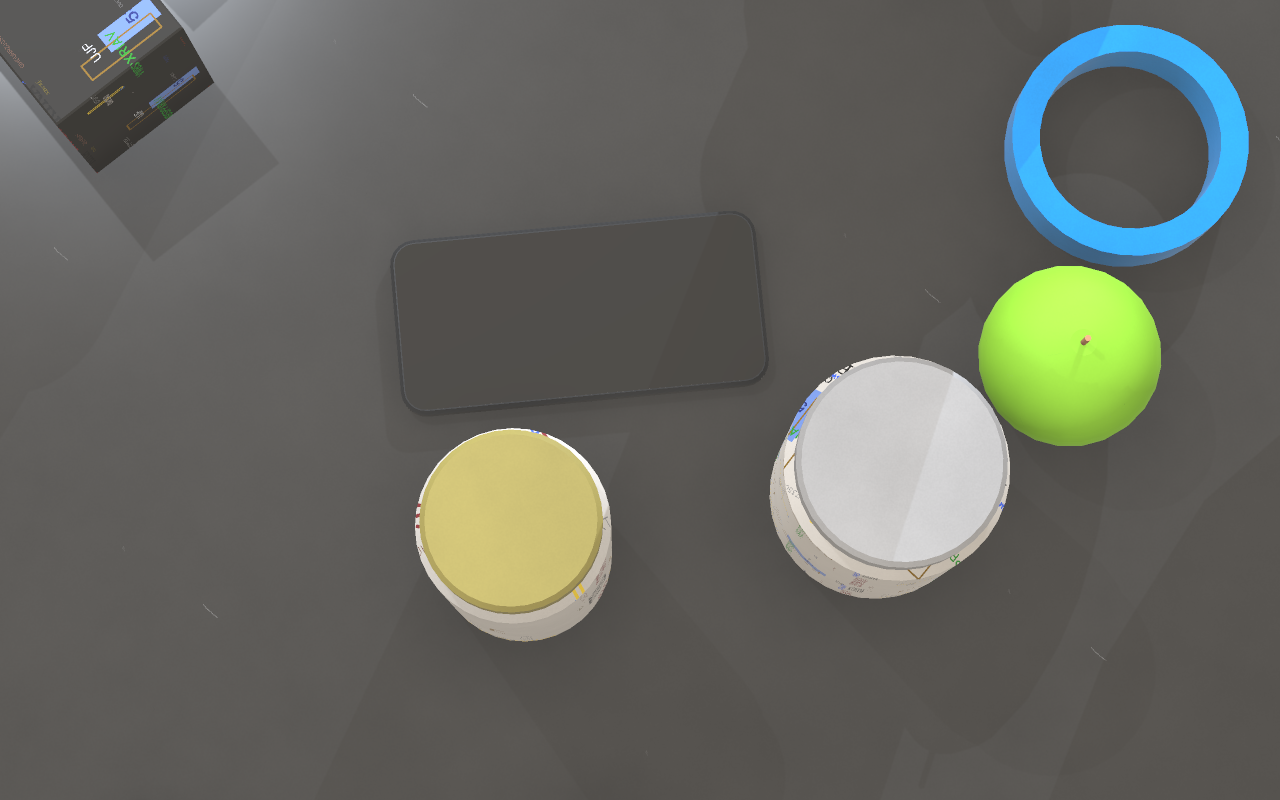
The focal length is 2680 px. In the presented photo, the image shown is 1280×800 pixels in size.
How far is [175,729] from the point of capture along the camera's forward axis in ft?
3.630

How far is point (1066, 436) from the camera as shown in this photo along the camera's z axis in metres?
1.080

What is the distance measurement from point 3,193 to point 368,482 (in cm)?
19.9

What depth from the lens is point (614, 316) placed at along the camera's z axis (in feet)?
3.688

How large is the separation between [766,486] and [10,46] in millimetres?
355

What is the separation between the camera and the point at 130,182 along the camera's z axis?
1139mm

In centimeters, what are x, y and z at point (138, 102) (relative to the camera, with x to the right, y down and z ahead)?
(-20.6, -12.2, 110.0)

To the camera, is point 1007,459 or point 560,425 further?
point 560,425

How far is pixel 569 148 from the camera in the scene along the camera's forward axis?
1143 mm

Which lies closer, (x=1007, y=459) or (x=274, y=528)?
(x=1007, y=459)

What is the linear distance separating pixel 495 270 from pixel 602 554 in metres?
0.183

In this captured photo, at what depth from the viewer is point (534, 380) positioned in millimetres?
1120

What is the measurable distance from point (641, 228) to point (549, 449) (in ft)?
0.594

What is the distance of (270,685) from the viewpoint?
1.109 m

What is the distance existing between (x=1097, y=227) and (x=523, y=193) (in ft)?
0.792

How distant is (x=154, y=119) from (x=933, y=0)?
336 mm

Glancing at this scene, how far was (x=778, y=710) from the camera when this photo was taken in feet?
3.639

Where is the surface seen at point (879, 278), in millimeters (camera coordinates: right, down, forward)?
(101, -51, 1136)

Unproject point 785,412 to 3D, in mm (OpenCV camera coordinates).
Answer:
(61, 5, 1127)

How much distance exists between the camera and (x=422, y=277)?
112.6 centimetres
